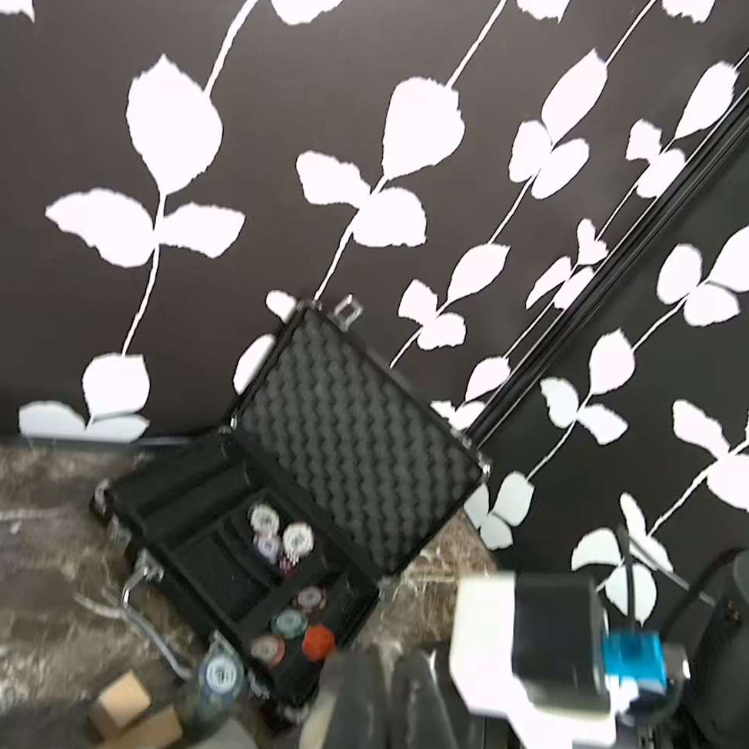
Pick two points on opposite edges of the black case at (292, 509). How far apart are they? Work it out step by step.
Real span ≈ 32.4 cm
Edges: (184, 614), (412, 393)
Apparent span = sqrt((412 - 184)^2 + (614 - 393)^2) = 318 px
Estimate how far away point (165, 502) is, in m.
0.588
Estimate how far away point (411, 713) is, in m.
0.075
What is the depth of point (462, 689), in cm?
16.0
